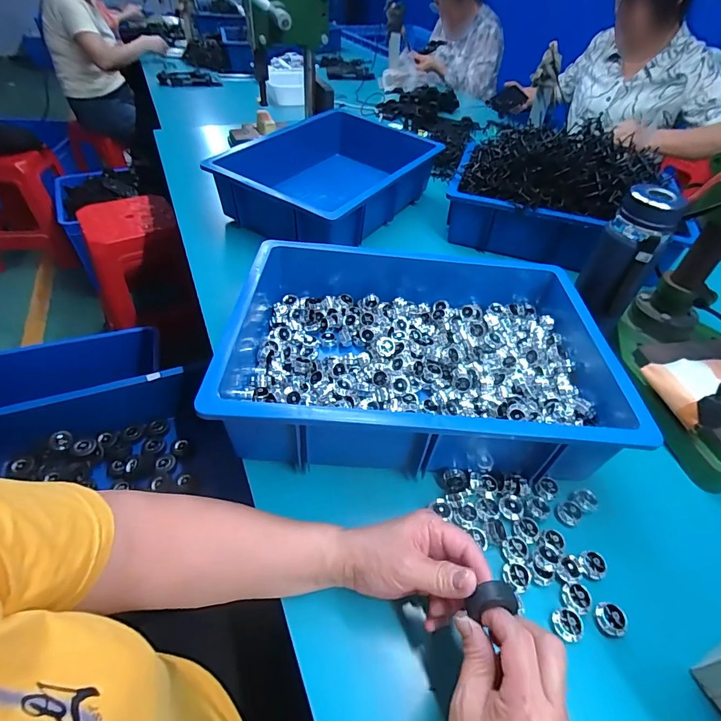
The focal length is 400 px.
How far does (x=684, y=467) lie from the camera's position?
1.655ft

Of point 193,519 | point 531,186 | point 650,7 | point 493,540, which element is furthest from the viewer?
point 650,7

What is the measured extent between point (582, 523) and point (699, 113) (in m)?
1.52

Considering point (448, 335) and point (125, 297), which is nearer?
point (448, 335)

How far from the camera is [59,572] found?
0.27 meters

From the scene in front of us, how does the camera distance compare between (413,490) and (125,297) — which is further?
(125,297)

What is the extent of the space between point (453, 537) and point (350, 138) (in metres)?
1.02

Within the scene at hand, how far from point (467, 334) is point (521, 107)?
1283mm

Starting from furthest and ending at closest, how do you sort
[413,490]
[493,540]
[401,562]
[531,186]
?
[531,186] → [413,490] → [493,540] → [401,562]

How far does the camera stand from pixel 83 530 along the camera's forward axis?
0.30 metres

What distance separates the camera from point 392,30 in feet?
6.49

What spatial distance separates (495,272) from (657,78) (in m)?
1.32

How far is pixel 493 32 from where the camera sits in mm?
1955

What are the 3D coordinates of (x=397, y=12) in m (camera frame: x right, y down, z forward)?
(0.188, -1.765, 1.948)

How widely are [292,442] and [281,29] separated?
1.19 m

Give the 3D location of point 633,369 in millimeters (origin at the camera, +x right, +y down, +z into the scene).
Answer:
(398, 13, 579)

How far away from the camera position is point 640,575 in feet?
1.38

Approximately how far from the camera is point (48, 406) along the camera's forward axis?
2.347 feet

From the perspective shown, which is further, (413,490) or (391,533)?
(413,490)

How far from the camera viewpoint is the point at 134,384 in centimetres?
74.0

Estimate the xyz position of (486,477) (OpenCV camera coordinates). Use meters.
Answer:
(0.142, 0.129, 0.454)

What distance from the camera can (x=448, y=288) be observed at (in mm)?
649

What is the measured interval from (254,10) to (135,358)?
1.14 m
